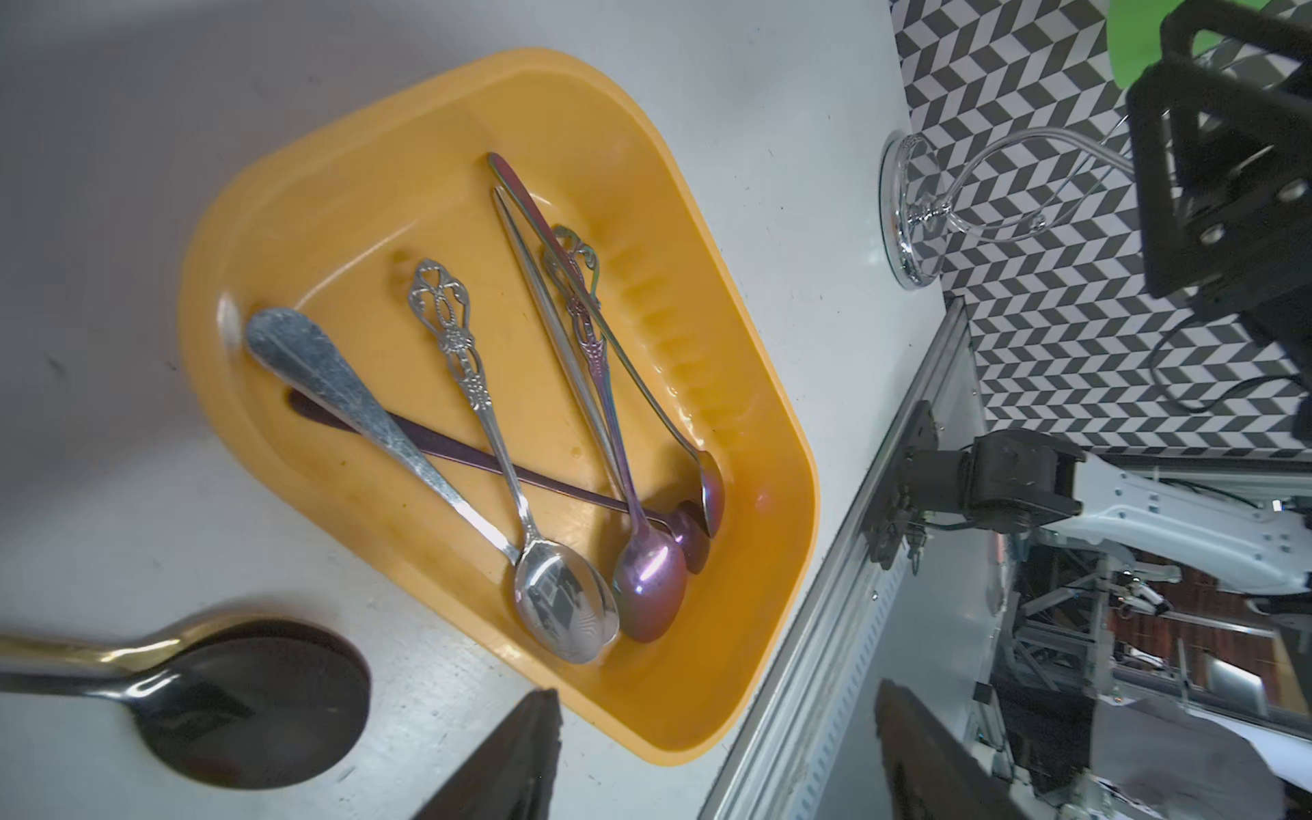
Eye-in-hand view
Prompt: The storage box — how wide is it in reality?
a) 7.0 in
b) 12.9 in
Response: a

Prompt: Compare the depth of the dark spoon at pixel <255, 704> and the storage box. Which is farther?
a) the storage box
b) the dark spoon
Response: b

Prompt: Estimate how far the storage box at pixel <235, 235> lies from the plain silver spoon at pixel <398, 441> in the physical scene.
a) 3.1 in
b) 5.6 in
Response: a

